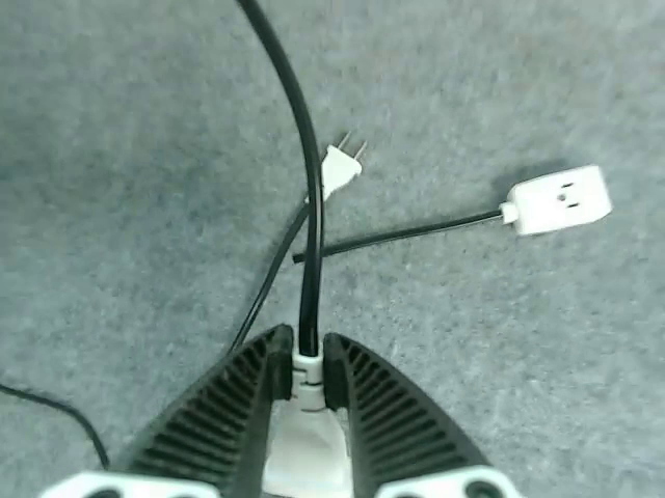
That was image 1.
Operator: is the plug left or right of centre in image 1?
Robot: right
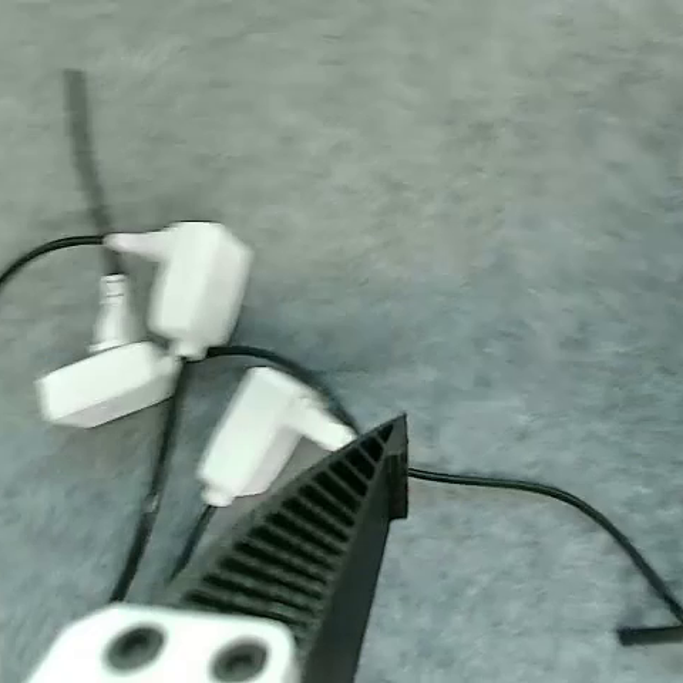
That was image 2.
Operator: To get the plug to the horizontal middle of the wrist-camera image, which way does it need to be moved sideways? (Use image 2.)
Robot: right
